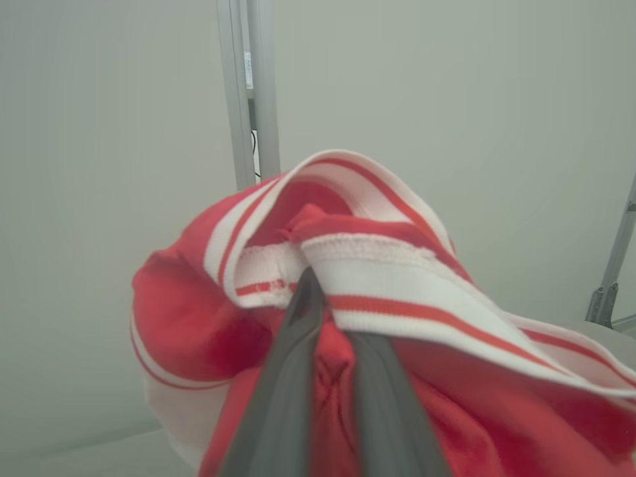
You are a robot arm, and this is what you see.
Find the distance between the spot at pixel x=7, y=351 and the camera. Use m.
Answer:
Roughly 0.523 metres.
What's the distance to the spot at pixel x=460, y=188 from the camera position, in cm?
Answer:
That's 69.9 centimetres.
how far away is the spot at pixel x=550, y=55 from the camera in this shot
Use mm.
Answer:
657 millimetres from the camera.
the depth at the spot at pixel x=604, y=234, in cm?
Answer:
About 87.6 centimetres.
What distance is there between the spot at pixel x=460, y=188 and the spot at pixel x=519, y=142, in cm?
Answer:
I get 17.4 centimetres.
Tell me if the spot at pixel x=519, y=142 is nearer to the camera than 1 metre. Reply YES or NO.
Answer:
YES
